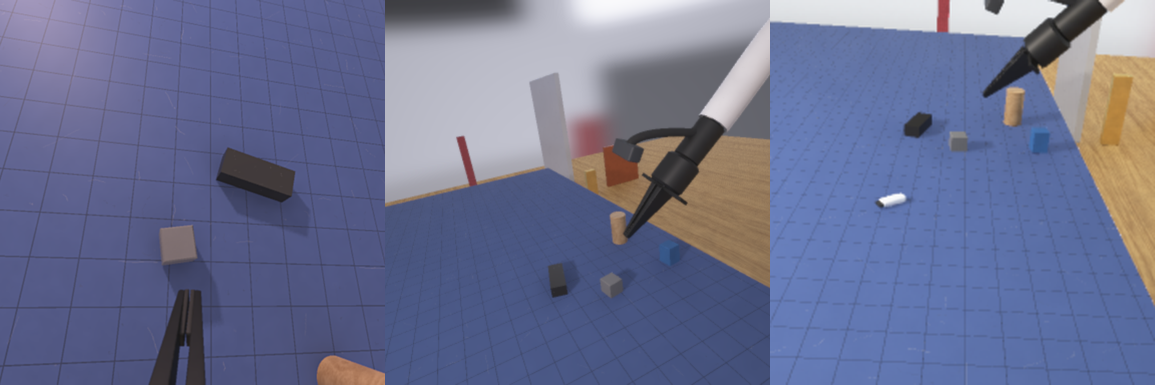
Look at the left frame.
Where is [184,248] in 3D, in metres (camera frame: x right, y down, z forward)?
(-0.007, 0.047, 0.219)

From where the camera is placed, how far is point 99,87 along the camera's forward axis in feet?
0.97

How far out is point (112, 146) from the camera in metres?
0.27

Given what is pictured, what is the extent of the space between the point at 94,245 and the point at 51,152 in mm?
103

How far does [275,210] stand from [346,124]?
0.17 m

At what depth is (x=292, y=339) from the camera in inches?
9.24

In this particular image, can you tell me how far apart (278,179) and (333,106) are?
16.6 centimetres

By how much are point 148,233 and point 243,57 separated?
26.9 centimetres

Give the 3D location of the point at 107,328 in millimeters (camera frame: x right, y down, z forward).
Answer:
(-70, 112, 216)

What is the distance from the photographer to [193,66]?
1.077ft

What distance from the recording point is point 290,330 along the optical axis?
9.32 inches

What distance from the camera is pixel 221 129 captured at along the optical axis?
0.30 m

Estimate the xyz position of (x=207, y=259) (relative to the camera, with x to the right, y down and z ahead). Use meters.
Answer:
(0.015, 0.064, 0.248)

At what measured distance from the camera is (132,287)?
22.9 centimetres

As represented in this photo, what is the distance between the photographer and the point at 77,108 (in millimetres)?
282

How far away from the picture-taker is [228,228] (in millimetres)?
261

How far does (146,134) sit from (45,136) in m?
0.10
